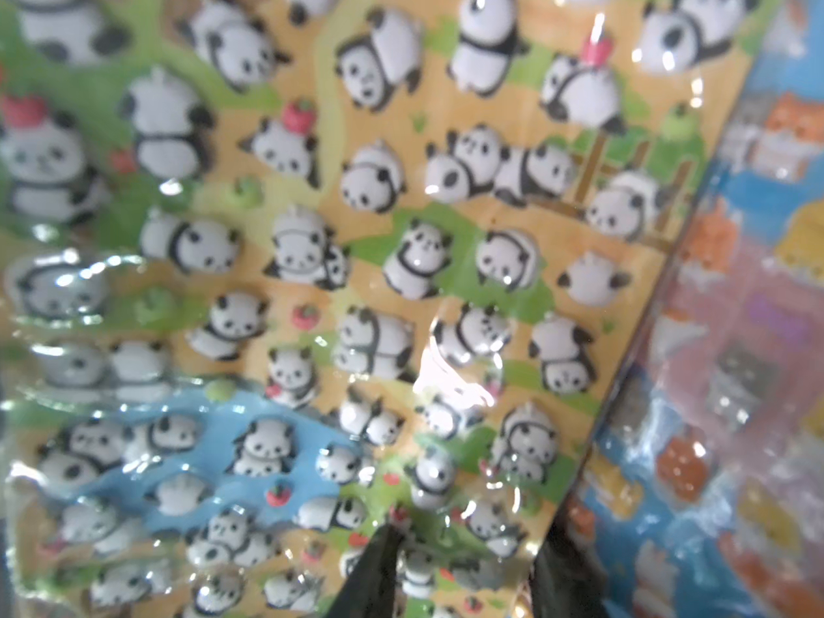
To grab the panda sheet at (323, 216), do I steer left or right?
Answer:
left
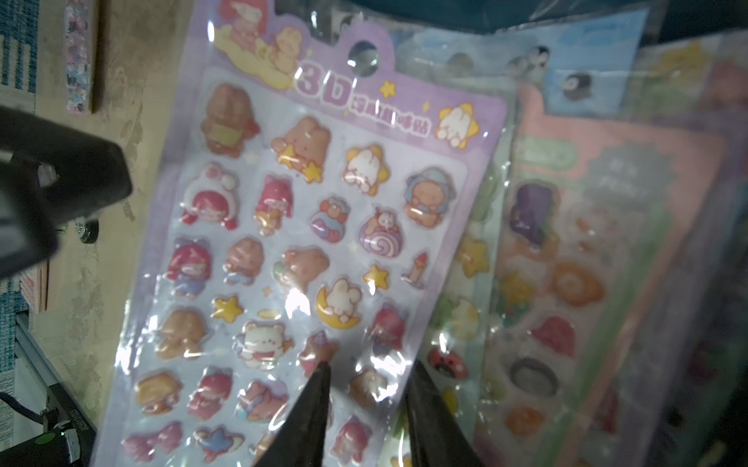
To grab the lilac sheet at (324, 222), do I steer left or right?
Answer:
left
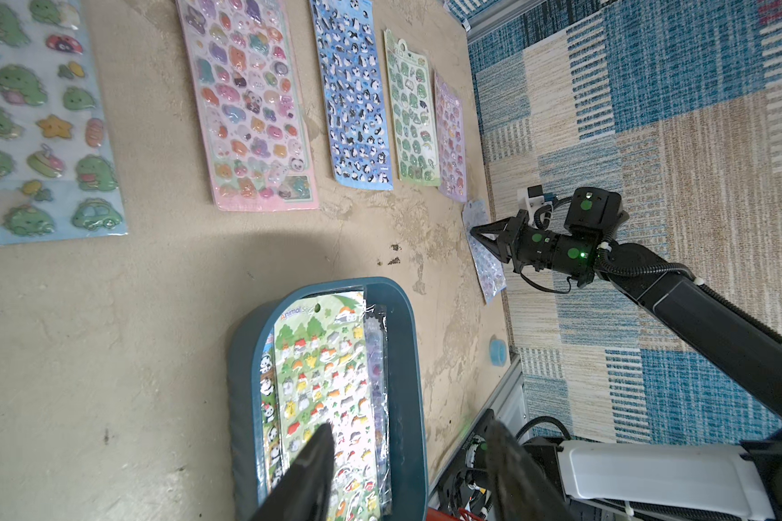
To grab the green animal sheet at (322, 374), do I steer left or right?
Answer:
left
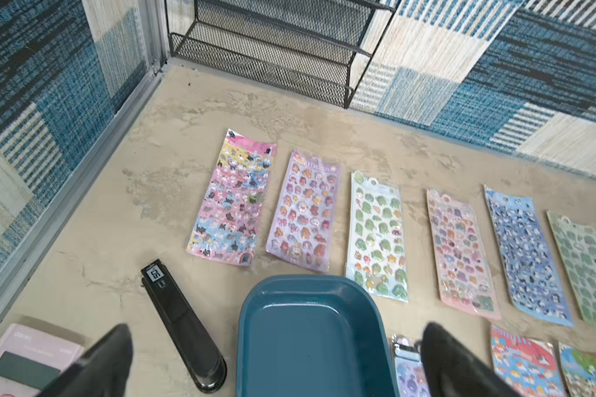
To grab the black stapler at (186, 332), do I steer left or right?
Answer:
left
